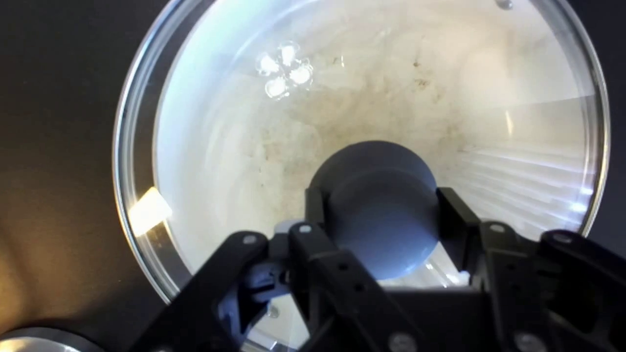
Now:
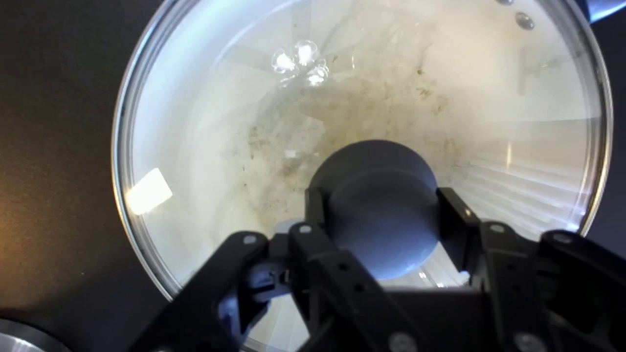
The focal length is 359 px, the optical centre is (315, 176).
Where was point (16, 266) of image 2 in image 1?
[62, 277]
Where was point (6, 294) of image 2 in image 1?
[54, 304]
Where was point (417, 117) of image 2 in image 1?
[418, 106]
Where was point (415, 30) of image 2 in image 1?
[407, 25]
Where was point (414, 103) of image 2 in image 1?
[414, 93]
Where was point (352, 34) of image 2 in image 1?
[348, 35]
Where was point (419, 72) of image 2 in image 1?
[416, 64]
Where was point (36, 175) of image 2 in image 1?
[77, 191]
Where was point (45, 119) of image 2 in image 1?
[82, 140]
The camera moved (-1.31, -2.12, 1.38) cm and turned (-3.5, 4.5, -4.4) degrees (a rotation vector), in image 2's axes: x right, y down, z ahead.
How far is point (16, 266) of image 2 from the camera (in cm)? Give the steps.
Match in image 1: (62, 277)
Lens distortion: small
Corrected for the turn = (62, 277) rotated by (3.5, -4.5, 4.4) degrees = (15, 238)
Disparity in y = 238 - 266 = -28 px
Pixels from centre = 238 - 176 = 62 px
Depth = (focal length × move down - pixels from centre × move ahead) / disparity = (359 × (-2.12) - 62 × 1.38) / (-28) = (-761.08 - 85.56) / (-28) = -846.64 / (-28) = 30.2 cm
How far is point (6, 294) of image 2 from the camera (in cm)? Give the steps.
Match in image 1: (54, 304)
Lens distortion: small
Corrected for the turn = (54, 304) rotated by (3.5, -4.5, 4.4) degrees = (5, 265)
Disparity in y = 265 - 294 = -29 px
Pixels from centre = 265 - 176 = 89 px
Depth = (focal length × move down - pixels from centre × move ahead) / disparity = (359 × (-2.12) - 89 × 1.38) / (-29) = (-761.08 - 122.82) / (-29) = -883.9 / (-29) = 30.5 cm
